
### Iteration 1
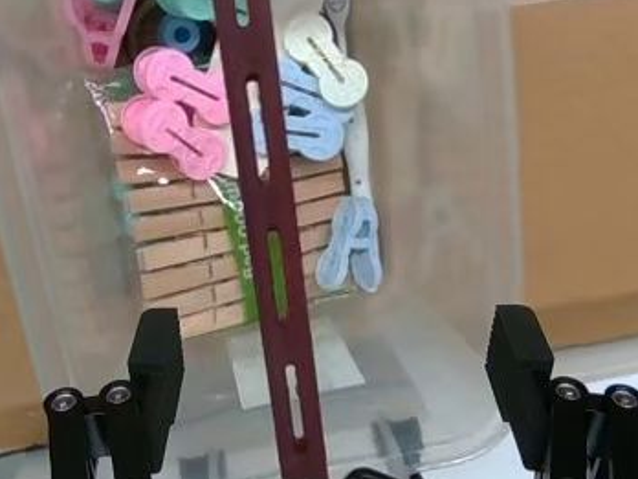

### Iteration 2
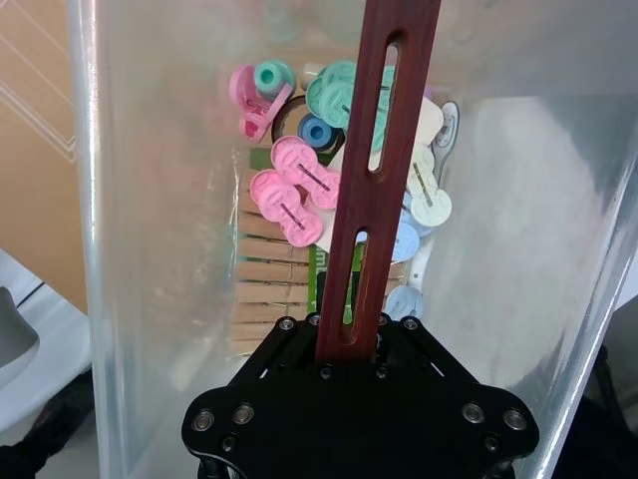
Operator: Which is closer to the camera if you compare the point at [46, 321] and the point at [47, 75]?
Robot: The point at [47, 75] is closer to the camera.
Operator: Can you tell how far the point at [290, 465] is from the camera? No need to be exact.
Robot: Its depth is about 4 inches.
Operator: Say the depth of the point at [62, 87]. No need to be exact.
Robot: That's 15 inches.
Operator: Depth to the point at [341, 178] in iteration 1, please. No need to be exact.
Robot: Estimated at 16 inches.
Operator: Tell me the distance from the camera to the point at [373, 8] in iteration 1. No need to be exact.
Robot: 16 inches, roughly.
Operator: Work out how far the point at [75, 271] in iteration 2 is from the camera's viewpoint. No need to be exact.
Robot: The depth is 17 inches.
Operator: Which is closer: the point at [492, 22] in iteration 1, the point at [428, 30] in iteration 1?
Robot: The point at [492, 22] in iteration 1 is closer to the camera.
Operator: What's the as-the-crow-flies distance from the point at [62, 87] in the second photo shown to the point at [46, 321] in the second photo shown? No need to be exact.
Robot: Close to 16 inches.
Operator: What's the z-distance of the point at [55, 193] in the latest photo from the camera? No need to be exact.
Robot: Maybe 16 inches.
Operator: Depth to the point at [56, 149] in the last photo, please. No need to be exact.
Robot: 16 inches or so.
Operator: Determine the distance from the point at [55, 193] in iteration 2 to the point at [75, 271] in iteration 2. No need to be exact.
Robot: It comes to 4 inches.
